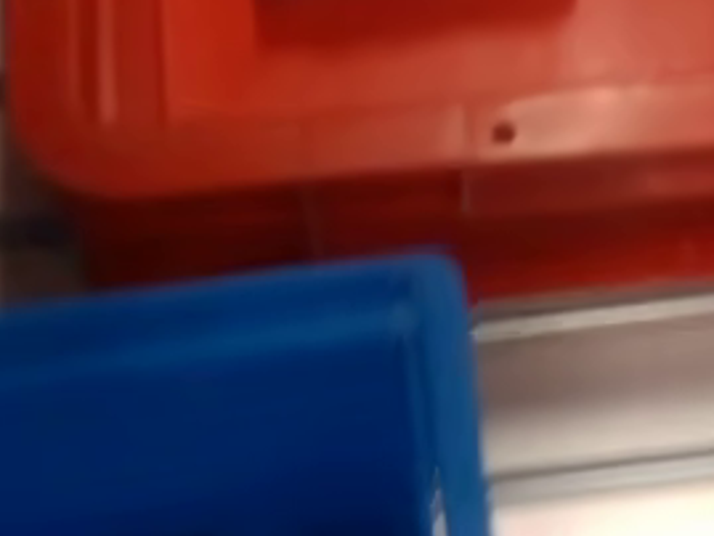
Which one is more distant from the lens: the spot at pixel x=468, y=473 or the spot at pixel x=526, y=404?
the spot at pixel x=526, y=404
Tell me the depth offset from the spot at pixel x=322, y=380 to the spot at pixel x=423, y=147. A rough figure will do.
5 cm
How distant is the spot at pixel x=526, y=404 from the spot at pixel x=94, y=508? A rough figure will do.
11 cm
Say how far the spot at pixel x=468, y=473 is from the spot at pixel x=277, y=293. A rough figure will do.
4 cm
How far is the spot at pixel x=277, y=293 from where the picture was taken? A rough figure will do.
26 cm
